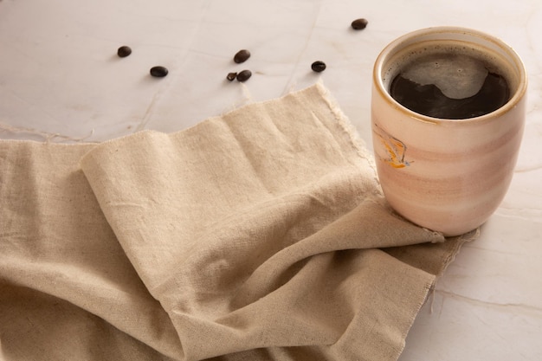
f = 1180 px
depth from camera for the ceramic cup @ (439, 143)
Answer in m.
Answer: 0.603
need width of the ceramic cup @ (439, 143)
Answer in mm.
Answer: 80
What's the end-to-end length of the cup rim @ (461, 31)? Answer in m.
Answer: 0.080
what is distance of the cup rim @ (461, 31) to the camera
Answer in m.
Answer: 0.643
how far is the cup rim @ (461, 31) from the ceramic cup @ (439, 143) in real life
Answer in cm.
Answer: 7.6
